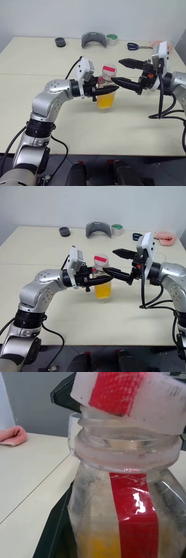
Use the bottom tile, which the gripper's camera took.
(1) How much is the distance from the point at column 127, row 409 to the pale cap located at column 136, row 399? Tell me briefly.
Solution: Close to 0.5 cm.
(2) Please compare the pale cap located at column 136, row 399 and the point at column 15, row 503 and say which is nearer to the camera. Tell me briefly.
Solution: The pale cap located at column 136, row 399 is nearer the lens.
(3) How far into the scene is the point at column 148, row 399, counting from the camera? Tell me briefly.
Solution: Its depth is about 6.0 cm.
